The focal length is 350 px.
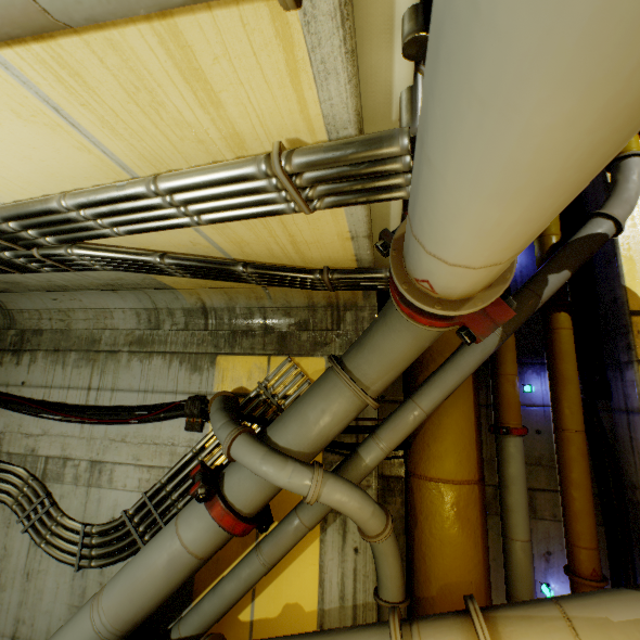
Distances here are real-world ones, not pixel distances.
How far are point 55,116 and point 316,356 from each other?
297 cm

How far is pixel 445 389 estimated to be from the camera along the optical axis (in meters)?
3.21

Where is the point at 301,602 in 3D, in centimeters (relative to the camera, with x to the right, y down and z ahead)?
(-18, 275, 344)

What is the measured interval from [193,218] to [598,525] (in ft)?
15.1

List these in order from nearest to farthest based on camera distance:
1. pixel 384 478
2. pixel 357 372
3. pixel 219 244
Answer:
pixel 219 244 < pixel 357 372 < pixel 384 478

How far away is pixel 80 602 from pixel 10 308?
370cm

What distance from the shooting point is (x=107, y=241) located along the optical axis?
2656mm

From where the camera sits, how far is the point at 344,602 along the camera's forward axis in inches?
133

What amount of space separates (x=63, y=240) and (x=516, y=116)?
105 inches

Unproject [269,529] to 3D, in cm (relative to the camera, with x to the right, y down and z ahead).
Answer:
(-52, 216, 363)

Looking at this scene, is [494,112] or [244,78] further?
[244,78]

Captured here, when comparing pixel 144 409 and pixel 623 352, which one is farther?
pixel 144 409

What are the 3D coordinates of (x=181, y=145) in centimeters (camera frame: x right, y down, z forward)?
(-63, -79, 155)

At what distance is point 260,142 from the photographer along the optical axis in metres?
1.51

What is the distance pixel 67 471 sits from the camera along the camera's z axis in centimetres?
417

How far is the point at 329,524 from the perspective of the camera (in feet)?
11.6

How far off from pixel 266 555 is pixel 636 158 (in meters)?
5.08

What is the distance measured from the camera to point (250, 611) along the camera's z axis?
11.5ft

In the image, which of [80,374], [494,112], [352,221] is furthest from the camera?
[80,374]

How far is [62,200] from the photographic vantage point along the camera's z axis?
1.83m

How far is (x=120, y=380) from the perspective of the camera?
4280 millimetres

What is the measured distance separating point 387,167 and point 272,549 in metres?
3.33

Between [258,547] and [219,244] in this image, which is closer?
[219,244]
